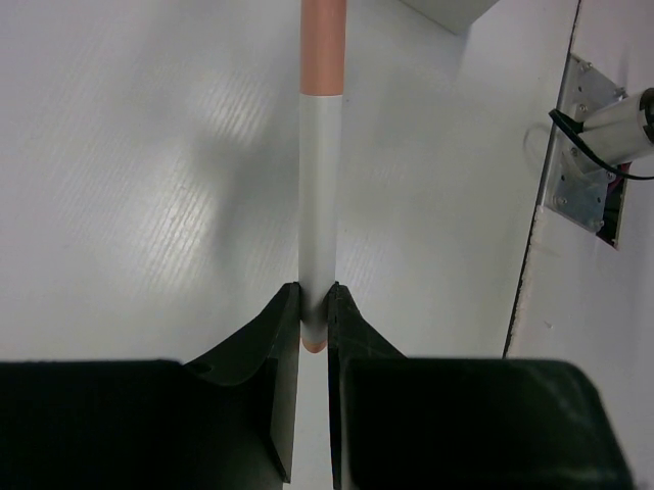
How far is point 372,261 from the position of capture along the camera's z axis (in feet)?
1.156

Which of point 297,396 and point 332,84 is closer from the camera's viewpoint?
point 332,84

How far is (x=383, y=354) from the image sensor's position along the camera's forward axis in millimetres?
83

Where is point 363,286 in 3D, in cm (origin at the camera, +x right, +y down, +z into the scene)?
(2.8, 3.5, 34.6)

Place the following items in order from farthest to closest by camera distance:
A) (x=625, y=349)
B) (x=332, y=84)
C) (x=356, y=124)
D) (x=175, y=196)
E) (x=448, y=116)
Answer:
(x=625, y=349)
(x=448, y=116)
(x=356, y=124)
(x=175, y=196)
(x=332, y=84)

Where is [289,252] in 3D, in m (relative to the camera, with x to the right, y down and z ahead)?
(-0.033, 0.006, 0.325)

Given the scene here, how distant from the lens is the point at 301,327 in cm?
14.6

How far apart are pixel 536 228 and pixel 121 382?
0.463 metres

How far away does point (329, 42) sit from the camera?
10.6 cm

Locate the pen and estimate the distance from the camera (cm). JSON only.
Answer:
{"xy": [318, 194], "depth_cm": 12.2}

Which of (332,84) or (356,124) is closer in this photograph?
(332,84)

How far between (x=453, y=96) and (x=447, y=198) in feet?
0.360

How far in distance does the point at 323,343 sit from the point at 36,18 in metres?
0.309

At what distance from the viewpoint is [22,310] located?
25.5cm

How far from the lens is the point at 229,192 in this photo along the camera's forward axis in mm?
313

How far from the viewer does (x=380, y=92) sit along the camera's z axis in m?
0.377

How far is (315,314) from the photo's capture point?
0.141m

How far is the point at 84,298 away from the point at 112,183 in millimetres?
82
